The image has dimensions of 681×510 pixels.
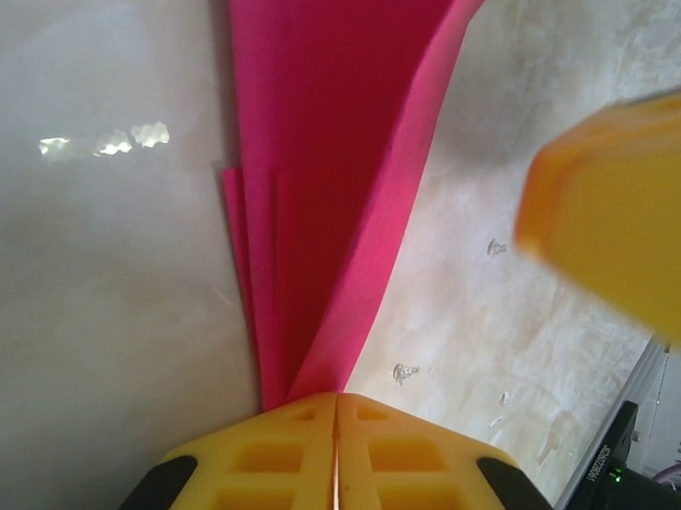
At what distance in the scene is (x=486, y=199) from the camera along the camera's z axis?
0.128 meters

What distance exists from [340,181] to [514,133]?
0.267ft

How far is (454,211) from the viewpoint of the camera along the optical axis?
11.7cm

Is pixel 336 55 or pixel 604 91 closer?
pixel 336 55

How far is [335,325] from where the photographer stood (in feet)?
0.280

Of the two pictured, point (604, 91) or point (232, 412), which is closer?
point (232, 412)

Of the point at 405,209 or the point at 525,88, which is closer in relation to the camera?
the point at 405,209

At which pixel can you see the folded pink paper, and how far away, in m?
(329, 156), 0.075 m

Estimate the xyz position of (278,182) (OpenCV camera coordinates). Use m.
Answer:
(-0.010, -0.012, 0.071)

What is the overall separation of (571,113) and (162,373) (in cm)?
16.7

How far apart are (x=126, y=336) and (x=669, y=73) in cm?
33.0

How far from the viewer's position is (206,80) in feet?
0.200

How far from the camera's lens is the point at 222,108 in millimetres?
64

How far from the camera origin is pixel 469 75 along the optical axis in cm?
10.8

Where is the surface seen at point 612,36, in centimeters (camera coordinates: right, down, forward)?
(11.3, -9.1, 17.7)

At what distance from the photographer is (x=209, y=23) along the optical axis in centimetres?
6.0

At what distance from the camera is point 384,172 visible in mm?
85

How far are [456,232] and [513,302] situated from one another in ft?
0.187
